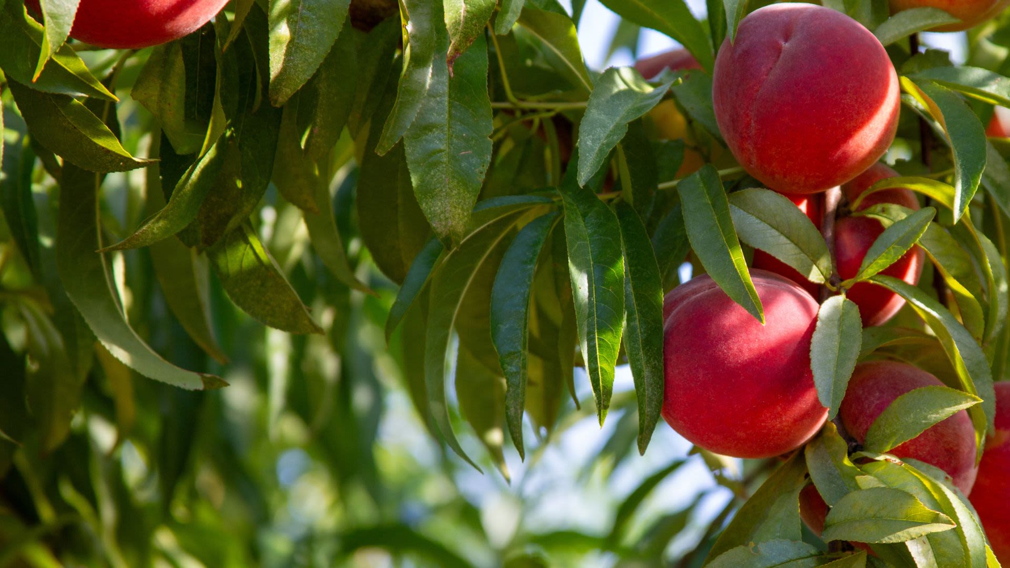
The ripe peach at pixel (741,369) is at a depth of 59.1 cm.
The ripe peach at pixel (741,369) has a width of 7.5 cm.
